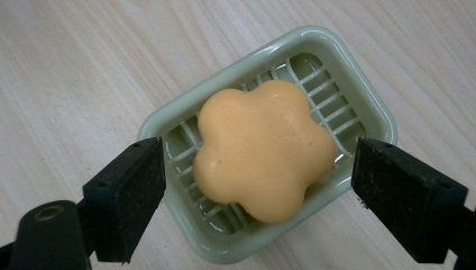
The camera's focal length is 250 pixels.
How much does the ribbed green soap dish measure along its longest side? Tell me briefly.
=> around 123 millimetres
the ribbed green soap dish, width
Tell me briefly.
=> Maybe 87 millimetres.
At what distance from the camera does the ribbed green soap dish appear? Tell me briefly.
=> 134 millimetres.
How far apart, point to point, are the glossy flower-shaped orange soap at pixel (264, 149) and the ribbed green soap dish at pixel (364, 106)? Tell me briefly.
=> Somewhere around 69 millimetres.
